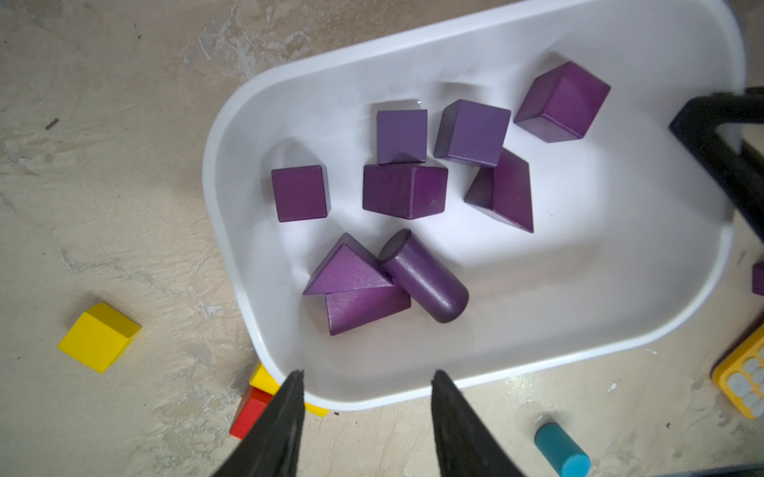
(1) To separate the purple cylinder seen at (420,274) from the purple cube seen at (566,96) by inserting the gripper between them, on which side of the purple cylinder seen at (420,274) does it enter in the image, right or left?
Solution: right
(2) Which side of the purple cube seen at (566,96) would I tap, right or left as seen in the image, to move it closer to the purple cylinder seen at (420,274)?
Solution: right
